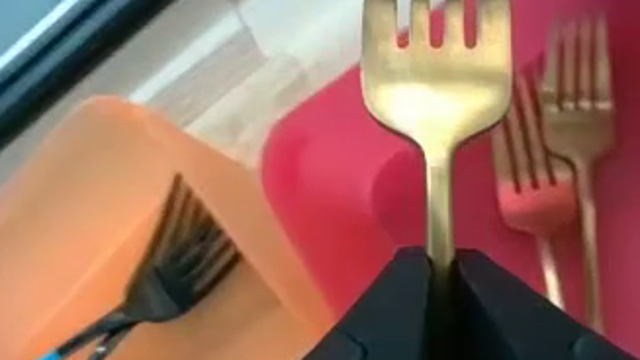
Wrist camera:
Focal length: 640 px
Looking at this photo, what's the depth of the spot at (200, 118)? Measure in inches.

Roughly 11.0 inches from the viewpoint.

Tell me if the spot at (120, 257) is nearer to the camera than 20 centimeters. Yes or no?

No

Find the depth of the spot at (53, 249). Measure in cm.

It's roughly 26.0 centimeters from the lens.

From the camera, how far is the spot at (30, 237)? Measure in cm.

Its depth is about 24.8 centimeters.

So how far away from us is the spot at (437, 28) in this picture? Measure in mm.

About 113 millimeters.

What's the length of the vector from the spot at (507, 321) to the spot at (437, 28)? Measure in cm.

Close to 5.9 centimeters.

